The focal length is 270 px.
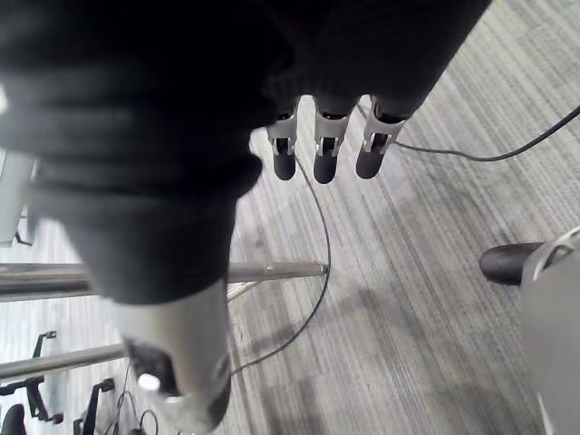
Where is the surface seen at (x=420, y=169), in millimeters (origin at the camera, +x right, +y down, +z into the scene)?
(295, -127, 588)

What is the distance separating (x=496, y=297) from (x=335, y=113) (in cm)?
55.4

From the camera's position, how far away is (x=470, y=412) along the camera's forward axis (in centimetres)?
49.0

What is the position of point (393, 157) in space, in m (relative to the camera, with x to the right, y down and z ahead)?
(0.251, -0.161, 0.623)

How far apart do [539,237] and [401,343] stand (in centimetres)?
30.9

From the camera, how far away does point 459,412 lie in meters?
0.499

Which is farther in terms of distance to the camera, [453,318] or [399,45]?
[453,318]

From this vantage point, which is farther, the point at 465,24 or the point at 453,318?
the point at 453,318

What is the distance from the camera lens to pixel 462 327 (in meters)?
0.516

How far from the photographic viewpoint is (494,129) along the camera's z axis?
0.525 m

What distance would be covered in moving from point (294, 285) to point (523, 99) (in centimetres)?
60.7

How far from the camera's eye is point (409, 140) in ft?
2.005

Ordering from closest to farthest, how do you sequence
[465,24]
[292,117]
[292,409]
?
1. [465,24]
2. [292,117]
3. [292,409]

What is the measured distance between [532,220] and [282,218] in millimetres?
527

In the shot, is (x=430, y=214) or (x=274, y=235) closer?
(x=430, y=214)

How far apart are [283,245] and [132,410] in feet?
2.948

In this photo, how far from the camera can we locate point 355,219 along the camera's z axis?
656 mm

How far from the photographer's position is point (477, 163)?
534 mm

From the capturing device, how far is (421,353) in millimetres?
545

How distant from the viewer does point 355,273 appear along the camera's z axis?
2.101 feet

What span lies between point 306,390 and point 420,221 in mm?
477

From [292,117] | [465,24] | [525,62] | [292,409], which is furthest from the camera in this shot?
[292,409]

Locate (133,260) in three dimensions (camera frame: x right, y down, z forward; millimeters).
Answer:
(-34, 7, 63)
